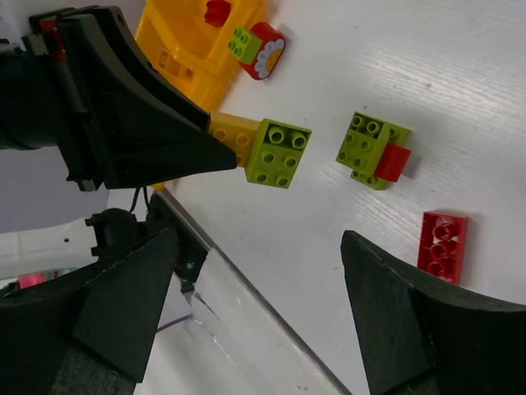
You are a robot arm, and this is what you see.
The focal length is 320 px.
Operator: After rotating the image 360 degrees, is the lime green lego @ (245,45) on the right or left of the red lego @ (442,239)?
Robot: left
Operator: If the two objects were slid sideways until they lined up along the camera's line of sight, which would be blocked from view, the lime green lego @ (245,45) or the yellow lego @ (234,131)?
Robot: the lime green lego
Operator: Which way, right or left in the camera's view, would the yellow lego @ (234,131) move if kicked on the side turned away from the red lego @ (442,239)?
Robot: right
Operator: Suppose the lime green lego @ (245,45) and the yellow lego @ (234,131) were aligned directly in front of the lens, one behind the other. Which would hide the other, the yellow lego @ (234,131) or the lime green lego @ (245,45)?
Robot: the yellow lego
